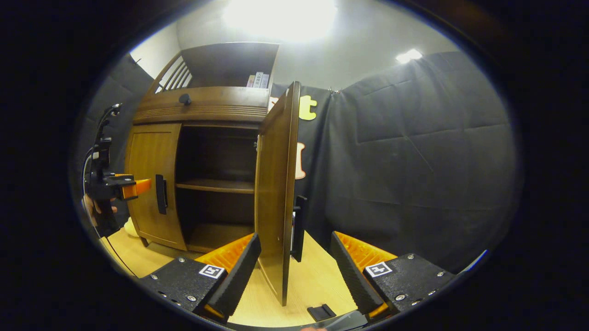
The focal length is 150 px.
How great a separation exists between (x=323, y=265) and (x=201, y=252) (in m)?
0.514

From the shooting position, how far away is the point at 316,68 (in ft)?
4.503

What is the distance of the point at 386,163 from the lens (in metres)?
0.697

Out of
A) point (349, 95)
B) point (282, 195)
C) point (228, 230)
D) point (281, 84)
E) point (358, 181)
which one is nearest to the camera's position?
point (282, 195)

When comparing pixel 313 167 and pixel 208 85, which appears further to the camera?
pixel 313 167

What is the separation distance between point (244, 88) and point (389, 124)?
0.780 metres

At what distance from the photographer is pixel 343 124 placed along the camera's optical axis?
105.3 cm

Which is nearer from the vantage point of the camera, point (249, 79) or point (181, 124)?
point (181, 124)

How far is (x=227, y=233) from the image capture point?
2.050 ft

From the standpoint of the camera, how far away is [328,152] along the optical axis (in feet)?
3.890

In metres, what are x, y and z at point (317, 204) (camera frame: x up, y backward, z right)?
(-0.324, -1.158, 0.175)

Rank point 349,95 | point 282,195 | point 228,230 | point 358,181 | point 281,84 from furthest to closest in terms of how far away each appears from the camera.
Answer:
point 281,84 → point 349,95 → point 358,181 → point 228,230 → point 282,195

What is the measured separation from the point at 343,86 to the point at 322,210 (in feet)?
4.728

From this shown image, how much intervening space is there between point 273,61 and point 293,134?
80.1cm

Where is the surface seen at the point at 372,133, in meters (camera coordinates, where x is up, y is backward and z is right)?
(0.249, -0.804, 0.475)

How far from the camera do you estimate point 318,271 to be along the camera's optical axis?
1.463ft

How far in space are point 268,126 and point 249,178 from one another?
513 millimetres

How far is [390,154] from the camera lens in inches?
26.78

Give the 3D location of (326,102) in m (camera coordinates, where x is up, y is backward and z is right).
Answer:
(0.775, -1.349, 0.319)

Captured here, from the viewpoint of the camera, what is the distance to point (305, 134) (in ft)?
4.216

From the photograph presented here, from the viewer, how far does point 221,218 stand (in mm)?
767

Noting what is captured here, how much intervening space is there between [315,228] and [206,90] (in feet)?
4.005

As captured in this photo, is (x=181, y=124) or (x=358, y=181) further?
(x=358, y=181)
